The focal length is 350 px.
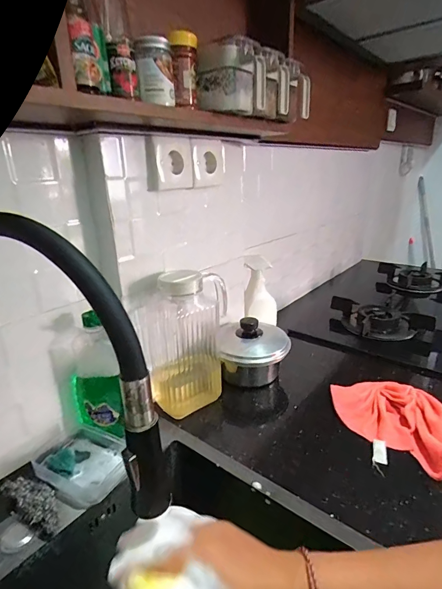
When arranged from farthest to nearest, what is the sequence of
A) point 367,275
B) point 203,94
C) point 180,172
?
point 367,275
point 180,172
point 203,94

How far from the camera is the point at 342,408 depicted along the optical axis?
2.115 feet

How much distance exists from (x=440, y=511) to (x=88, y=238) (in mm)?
633

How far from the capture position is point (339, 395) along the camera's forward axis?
0.673 meters

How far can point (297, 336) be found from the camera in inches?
36.33

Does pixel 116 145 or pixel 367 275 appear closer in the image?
pixel 116 145

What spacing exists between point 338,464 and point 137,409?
15.43 inches

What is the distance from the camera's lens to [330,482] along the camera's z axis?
501 mm

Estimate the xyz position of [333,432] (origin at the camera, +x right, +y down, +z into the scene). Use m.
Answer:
(0.191, 0.235, 0.594)

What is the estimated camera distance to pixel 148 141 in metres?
0.552

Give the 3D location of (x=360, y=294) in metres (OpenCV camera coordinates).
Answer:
(0.552, 0.001, 1.388)

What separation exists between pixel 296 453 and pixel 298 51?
1.054m

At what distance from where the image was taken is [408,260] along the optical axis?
2.626m

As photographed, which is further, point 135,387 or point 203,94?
point 203,94

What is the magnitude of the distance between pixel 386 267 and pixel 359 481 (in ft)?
3.242

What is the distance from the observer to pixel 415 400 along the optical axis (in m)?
0.629

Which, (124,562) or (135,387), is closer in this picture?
(135,387)

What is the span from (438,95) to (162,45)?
6.221 feet

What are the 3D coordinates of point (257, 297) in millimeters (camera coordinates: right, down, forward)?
(93, 7, 903)

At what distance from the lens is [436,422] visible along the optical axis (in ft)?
1.878

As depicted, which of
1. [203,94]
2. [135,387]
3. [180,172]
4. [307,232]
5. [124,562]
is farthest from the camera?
[307,232]

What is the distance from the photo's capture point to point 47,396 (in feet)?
1.836

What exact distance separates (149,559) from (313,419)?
40.3cm
